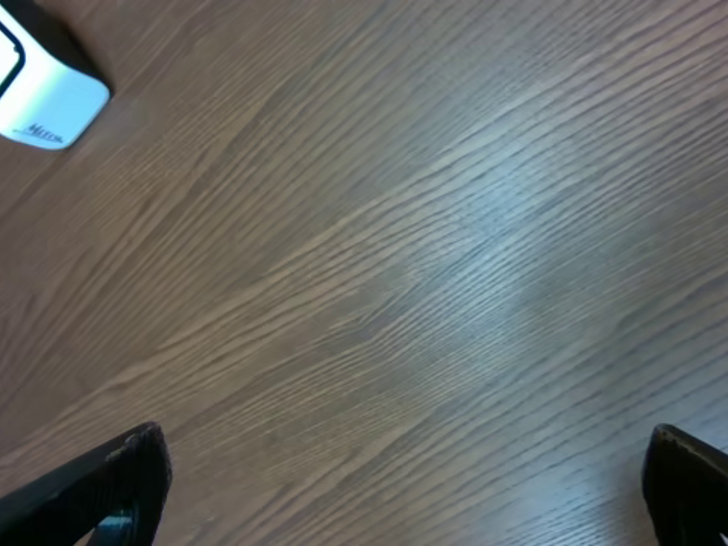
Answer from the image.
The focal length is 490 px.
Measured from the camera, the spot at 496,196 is 342 millimetres away.
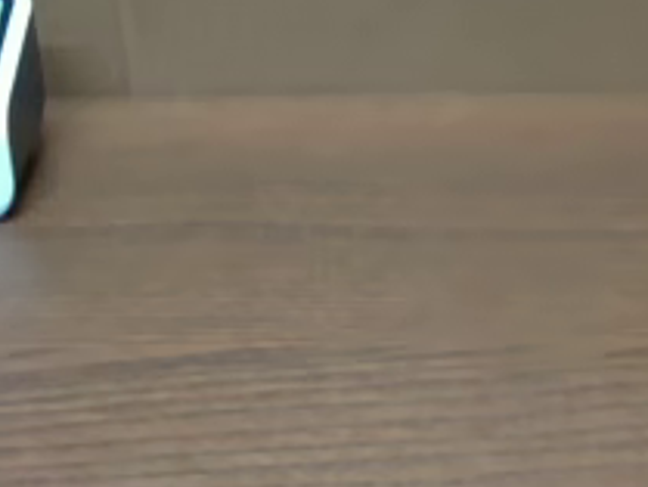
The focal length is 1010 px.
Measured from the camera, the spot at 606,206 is 498 millimetres away.
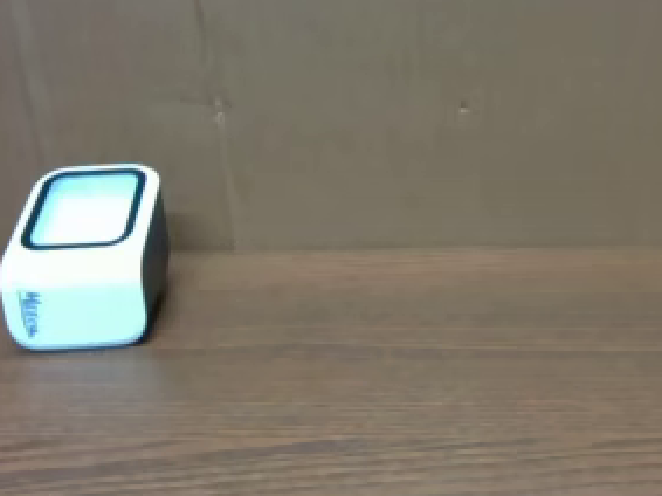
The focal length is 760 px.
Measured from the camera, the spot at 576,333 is 486 millimetres away.
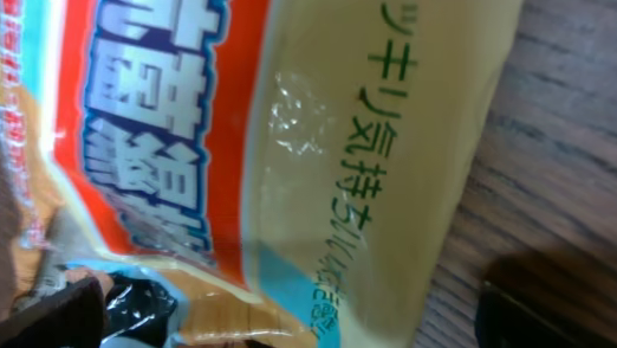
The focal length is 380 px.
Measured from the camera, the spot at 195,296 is 111 millimetres away.
